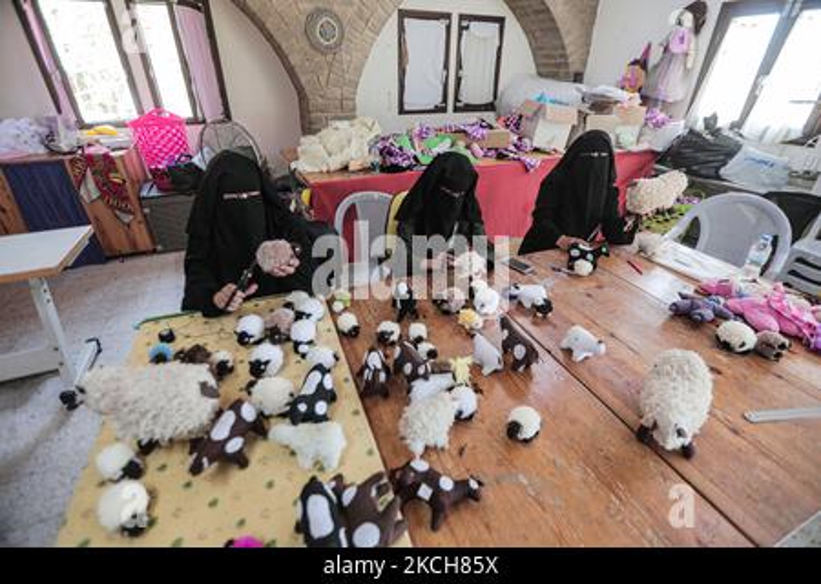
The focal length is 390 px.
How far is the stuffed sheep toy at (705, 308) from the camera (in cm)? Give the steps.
Edge pixels: (668, 306), (734, 316)
Physical size ≈ 23.8 cm
Size in pixels = √((734 − 668)² + (316 − 306)²) = 67 px
Distance = focal length × physical size / size in pixels = 390 × 23.8 / 67 = 138.5 cm
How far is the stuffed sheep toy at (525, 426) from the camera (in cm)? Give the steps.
Edge pixels: (523, 404), (523, 442)
Physical size ≈ 8.8 cm
Size in pixels = 442 − 404 = 38 px
Distance = focal length × physical size / size in pixels = 390 × 8.8 / 38 = 90.3 cm
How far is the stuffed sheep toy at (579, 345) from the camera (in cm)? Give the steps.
Edge pixels: (567, 329), (603, 354)
Physical size ≈ 13.2 cm
Size in pixels = √((603 − 567)² + (354 − 329)²) = 44 px
Distance = focal length × physical size / size in pixels = 390 × 13.2 / 44 = 117.0 cm
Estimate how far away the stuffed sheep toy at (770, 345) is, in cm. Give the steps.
Edge pixels: (755, 345), (791, 345)
Physical size ≈ 11.3 cm
Size in pixels = 791 − 755 = 36 px
Distance = focal length × physical size / size in pixels = 390 × 11.3 / 36 = 122.4 cm
